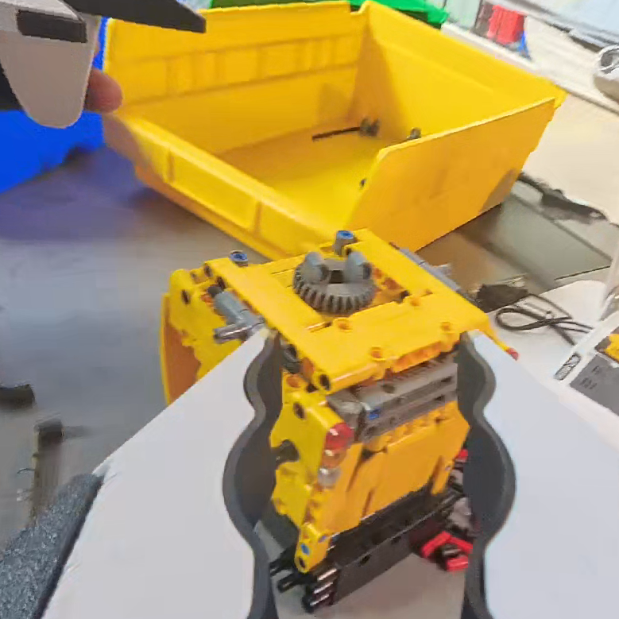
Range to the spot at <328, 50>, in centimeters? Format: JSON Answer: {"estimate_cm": 61.1}
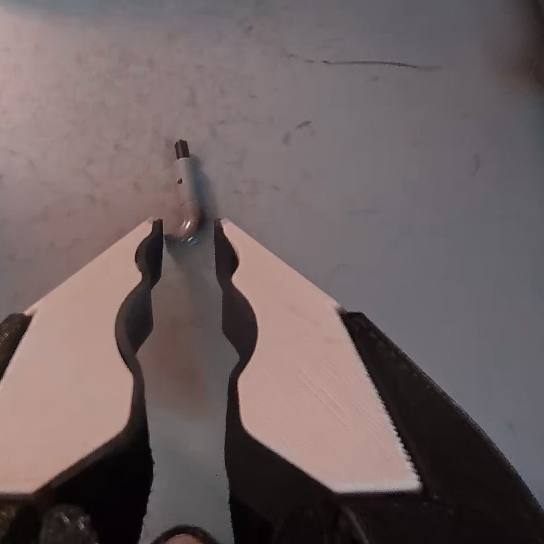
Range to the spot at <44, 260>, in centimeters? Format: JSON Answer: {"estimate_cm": 15.1}
